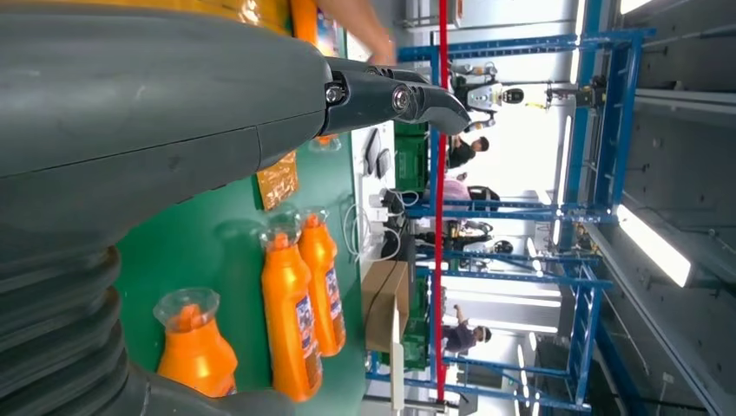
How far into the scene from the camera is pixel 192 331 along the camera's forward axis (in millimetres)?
381

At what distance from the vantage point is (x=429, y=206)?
2.48 metres

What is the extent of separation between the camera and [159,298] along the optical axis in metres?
0.39
